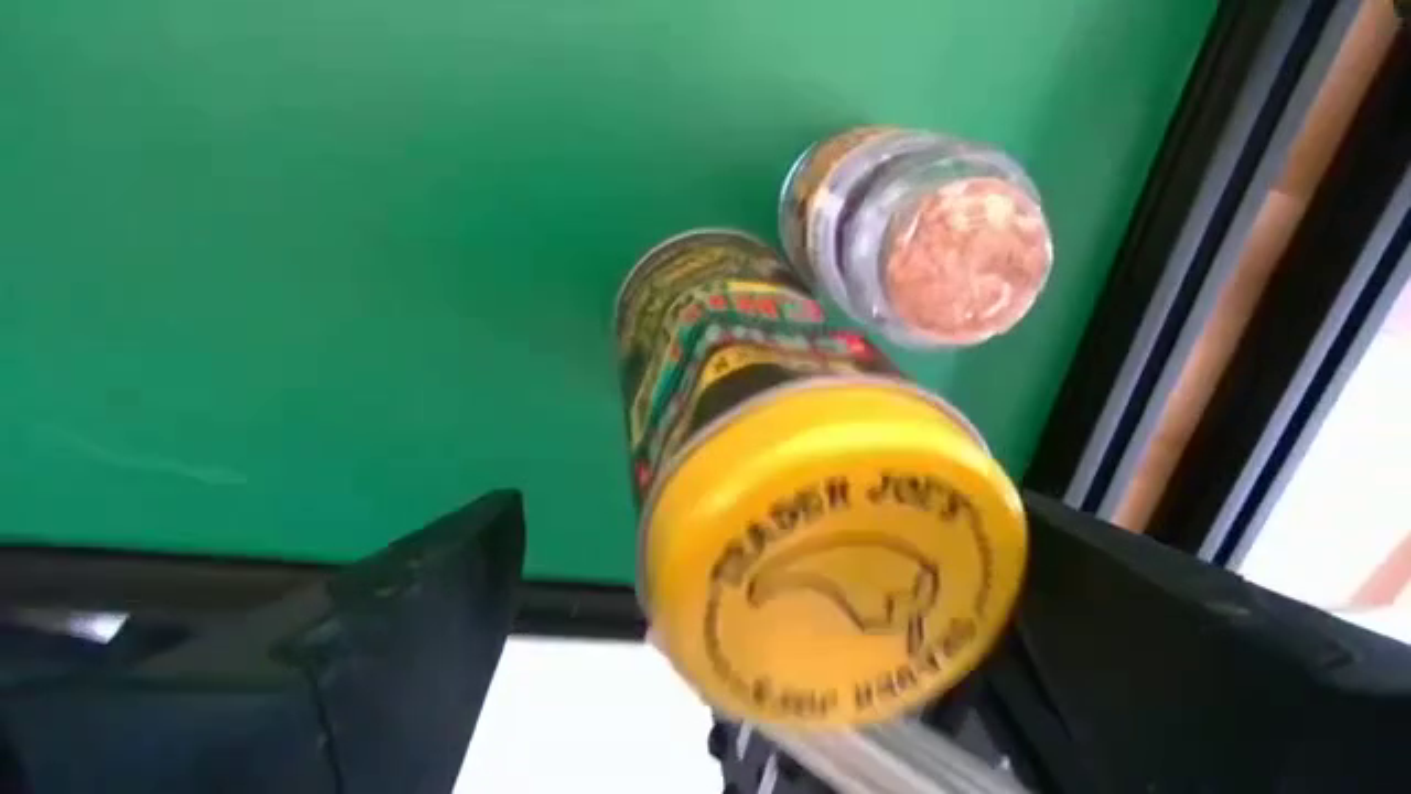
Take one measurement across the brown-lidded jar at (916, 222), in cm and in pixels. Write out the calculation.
Real size ≈ 4.1 cm
Edges: (904, 342), (926, 134)
Size in the image = √((926 - 904)² + (342 - 134)²) = 209 px
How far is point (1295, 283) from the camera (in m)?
0.20
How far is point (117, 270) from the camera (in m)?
0.17
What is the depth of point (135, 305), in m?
0.17
